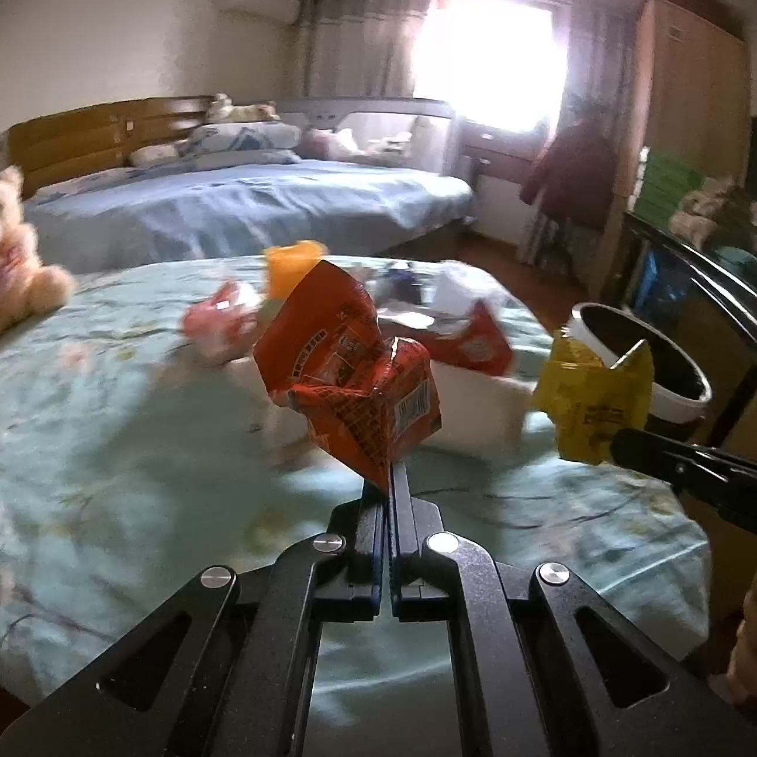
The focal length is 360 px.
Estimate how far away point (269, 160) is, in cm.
152.5
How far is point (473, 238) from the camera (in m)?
2.498
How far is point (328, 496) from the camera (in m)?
0.183
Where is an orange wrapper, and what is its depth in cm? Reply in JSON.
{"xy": [367, 394], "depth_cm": 10.6}
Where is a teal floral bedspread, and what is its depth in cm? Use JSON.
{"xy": [97, 465], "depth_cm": 16.9}
